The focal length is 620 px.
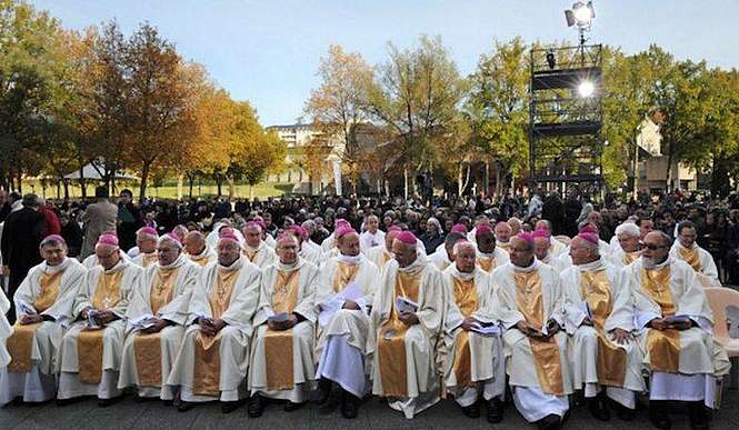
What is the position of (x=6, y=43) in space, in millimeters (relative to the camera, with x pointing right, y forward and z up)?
(-15471, 26547, 7286)

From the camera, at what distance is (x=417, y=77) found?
32781 mm

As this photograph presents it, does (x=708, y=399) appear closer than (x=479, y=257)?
Yes

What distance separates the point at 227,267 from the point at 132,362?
119 centimetres

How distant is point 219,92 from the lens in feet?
140

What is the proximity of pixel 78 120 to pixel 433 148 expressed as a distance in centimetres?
1724

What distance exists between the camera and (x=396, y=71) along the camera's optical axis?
33031 mm

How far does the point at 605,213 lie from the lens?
11.8m

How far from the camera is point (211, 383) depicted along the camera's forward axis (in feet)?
17.9

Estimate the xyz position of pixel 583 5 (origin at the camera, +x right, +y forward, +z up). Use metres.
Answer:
(4.93, 14.34, 4.83)

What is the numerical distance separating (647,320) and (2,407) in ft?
18.5

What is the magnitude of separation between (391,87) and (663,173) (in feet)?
110

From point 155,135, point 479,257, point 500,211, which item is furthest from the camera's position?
point 155,135

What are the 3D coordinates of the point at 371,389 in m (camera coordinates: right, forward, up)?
(0.02, 5.67, -1.59)

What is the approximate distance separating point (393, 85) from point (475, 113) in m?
5.31

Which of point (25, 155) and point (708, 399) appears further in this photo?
point (25, 155)

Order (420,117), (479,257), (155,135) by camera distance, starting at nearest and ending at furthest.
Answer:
1. (479,257)
2. (155,135)
3. (420,117)

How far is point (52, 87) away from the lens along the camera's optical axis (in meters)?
26.7

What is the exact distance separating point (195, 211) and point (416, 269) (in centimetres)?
1323

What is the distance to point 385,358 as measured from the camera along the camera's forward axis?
5332mm

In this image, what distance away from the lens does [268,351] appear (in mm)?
5406

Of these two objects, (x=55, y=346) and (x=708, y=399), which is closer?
(x=708, y=399)

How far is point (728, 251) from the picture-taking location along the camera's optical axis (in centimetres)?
1123
